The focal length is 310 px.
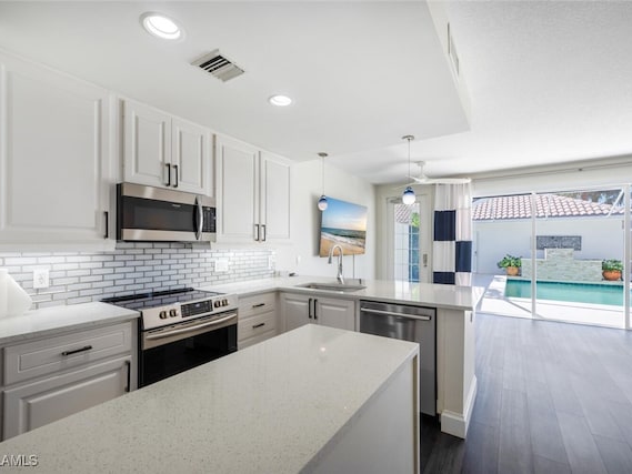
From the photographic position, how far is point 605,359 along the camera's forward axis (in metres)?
3.41

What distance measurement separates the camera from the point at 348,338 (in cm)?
135

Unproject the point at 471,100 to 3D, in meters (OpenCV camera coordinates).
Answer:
(1.35, -1.19, 2.66)

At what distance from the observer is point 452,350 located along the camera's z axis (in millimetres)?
2123

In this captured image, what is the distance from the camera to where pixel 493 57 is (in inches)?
80.5

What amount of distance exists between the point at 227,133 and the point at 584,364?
4319 mm

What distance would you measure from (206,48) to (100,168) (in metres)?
1.00

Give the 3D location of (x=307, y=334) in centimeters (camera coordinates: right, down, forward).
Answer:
(-4, 45, 141)

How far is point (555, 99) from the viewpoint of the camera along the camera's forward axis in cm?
261

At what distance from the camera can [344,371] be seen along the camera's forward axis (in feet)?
3.33

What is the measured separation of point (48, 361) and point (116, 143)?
1.29 m

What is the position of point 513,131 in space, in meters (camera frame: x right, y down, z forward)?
(2.15, -1.15, 3.34)

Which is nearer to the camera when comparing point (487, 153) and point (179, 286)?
point (179, 286)

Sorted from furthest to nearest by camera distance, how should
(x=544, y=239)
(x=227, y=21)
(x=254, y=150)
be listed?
(x=544, y=239) > (x=254, y=150) > (x=227, y=21)

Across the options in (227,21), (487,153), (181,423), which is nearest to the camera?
(181,423)

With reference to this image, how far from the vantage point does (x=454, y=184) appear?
5.43 metres

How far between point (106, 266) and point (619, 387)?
14.4 feet

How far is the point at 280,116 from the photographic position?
2321 millimetres

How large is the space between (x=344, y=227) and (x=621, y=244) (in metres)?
4.17

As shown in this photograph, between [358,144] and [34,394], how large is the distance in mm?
2809

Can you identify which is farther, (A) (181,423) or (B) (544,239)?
(B) (544,239)

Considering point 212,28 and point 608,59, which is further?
point 608,59

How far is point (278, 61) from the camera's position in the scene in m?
1.63
